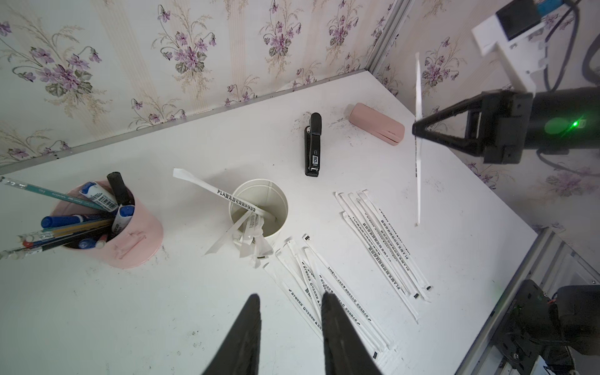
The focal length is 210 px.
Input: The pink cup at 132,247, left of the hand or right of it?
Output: I'd say left.
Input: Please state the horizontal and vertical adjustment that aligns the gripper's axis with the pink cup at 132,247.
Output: It's 234 millimetres to the left and 123 millimetres down.
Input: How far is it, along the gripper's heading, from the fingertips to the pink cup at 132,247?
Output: 168 millimetres along the approach axis.
